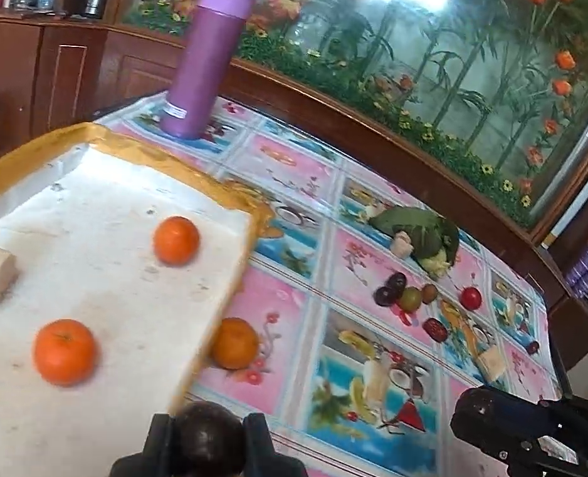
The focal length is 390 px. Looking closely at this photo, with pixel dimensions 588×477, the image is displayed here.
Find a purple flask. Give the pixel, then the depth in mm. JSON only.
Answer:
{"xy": [206, 61], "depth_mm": 425}

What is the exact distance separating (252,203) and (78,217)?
5.68 inches

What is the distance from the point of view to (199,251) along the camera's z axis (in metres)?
0.302

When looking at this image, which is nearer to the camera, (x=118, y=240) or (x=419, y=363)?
(x=118, y=240)

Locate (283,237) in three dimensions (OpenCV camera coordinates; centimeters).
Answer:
(-1.0, -0.1, 38.4)

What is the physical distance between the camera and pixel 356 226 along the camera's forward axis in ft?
1.601

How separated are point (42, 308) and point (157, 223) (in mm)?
129

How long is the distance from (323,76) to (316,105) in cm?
12.3

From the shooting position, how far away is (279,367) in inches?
9.95

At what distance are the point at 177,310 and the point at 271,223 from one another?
17.1cm

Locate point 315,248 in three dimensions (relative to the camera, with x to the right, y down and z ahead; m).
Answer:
(0.022, 0.010, 0.397)

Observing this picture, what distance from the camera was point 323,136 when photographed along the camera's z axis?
1.324 meters

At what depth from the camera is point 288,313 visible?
299 millimetres

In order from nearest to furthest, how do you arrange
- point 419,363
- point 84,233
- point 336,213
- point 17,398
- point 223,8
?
point 17,398 → point 84,233 → point 419,363 → point 223,8 → point 336,213

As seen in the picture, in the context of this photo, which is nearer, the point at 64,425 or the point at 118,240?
the point at 64,425

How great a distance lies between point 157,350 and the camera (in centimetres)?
21.3

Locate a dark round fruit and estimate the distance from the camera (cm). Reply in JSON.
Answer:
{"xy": [209, 452], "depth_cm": 9.4}

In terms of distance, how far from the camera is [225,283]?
28.6 cm

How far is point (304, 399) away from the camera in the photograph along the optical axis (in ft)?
0.790
